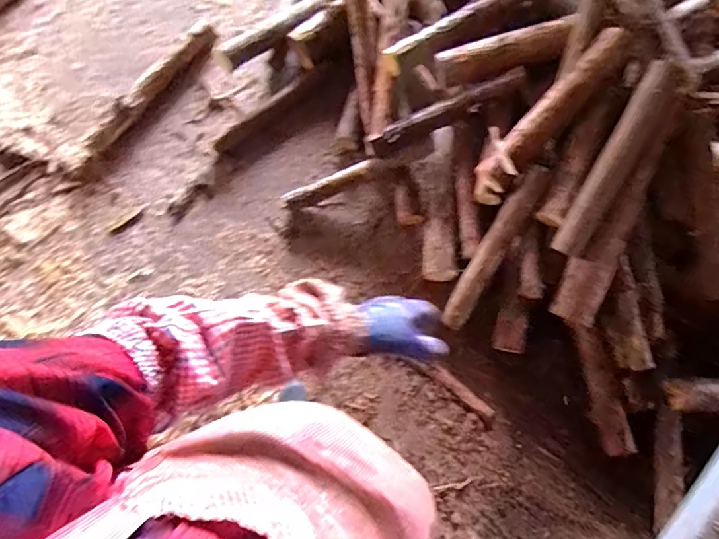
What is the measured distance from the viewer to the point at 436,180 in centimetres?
147.9

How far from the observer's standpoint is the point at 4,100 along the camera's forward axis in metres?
1.825

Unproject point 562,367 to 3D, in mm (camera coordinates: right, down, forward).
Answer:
(577, 279, 1309)

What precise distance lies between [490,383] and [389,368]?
327 mm

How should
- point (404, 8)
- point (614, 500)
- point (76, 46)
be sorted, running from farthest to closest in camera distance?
1. point (76, 46)
2. point (404, 8)
3. point (614, 500)

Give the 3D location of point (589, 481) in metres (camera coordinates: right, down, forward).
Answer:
(0.619, 0.572, 1.236)

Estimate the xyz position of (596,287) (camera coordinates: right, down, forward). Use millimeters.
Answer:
(629, 48, 1217)

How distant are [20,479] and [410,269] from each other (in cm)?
130.8

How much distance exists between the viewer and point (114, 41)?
187.5 centimetres

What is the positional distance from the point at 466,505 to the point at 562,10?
1.511 m

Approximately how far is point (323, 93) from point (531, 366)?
1.183 meters

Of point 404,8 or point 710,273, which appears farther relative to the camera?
point 404,8

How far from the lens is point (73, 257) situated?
1656 mm

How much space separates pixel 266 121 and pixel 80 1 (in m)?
0.980

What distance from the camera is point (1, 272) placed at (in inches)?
65.60

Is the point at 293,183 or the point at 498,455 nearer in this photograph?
the point at 498,455

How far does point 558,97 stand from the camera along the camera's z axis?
1.227 m

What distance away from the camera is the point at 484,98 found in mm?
1410

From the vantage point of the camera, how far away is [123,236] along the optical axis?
5.350 ft

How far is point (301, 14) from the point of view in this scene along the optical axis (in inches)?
65.08

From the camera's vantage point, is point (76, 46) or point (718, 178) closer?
point (718, 178)

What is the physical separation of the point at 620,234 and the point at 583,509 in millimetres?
736

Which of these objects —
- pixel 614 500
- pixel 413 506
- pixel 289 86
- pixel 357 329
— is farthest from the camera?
pixel 289 86
